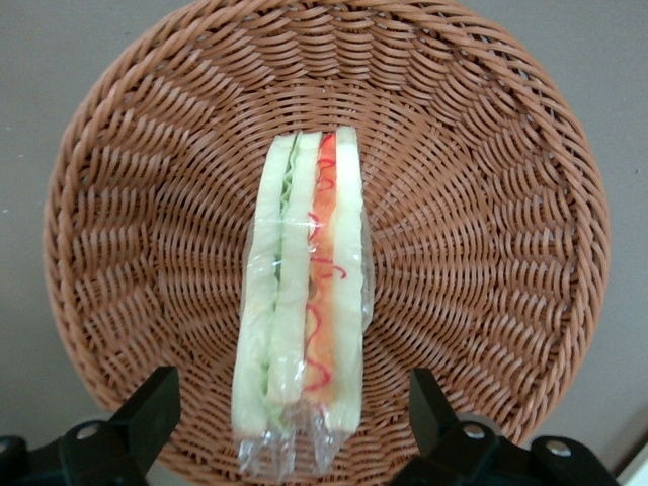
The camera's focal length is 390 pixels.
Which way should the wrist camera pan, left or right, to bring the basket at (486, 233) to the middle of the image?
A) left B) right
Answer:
B)
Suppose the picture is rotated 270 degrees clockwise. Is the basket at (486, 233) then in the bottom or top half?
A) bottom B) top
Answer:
B)
